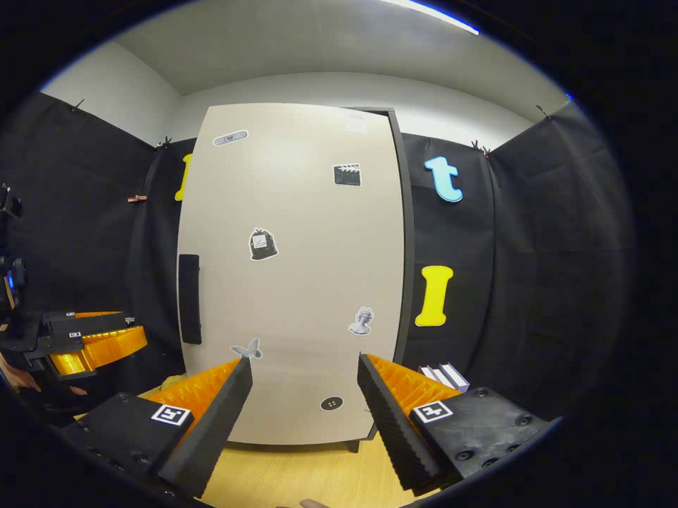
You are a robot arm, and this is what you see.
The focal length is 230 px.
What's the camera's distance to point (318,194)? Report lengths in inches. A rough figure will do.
around 15in
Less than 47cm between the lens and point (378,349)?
yes
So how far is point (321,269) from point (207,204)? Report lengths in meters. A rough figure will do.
around 0.24m
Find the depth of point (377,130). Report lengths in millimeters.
around 413mm
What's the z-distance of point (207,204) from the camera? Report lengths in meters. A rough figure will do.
around 0.35m
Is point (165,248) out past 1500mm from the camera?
no
